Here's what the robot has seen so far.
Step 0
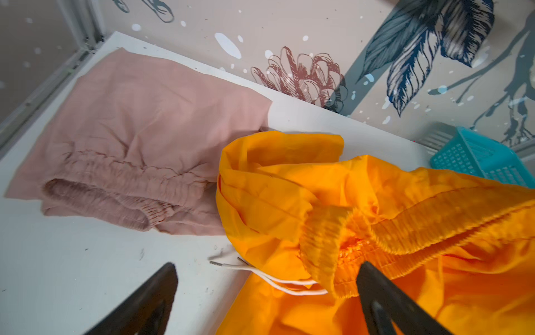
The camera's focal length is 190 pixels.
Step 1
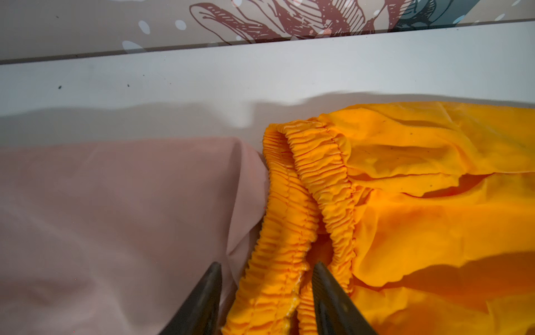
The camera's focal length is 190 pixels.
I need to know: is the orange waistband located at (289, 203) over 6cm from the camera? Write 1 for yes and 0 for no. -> 1
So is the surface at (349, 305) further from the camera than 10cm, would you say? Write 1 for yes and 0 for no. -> 0
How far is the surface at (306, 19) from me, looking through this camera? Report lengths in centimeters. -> 18.8
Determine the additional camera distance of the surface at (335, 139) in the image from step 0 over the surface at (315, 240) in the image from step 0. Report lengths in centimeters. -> 23.6
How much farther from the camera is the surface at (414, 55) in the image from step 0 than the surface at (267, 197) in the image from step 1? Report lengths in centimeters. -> 28.3
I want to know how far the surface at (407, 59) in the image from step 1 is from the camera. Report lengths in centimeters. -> 19.9
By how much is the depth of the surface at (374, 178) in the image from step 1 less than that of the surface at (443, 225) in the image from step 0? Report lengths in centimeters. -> 4.4
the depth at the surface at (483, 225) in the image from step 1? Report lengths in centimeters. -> 15.2
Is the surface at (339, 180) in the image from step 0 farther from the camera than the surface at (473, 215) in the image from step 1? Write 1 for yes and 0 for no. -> 1
